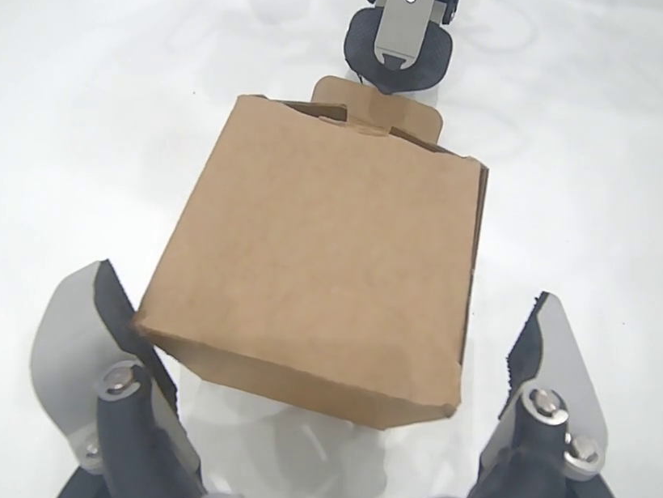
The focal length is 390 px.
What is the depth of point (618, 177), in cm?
23.8
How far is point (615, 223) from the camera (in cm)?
22.3
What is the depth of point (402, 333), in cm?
9.4
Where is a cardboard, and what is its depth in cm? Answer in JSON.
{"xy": [312, 276], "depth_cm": 10.0}
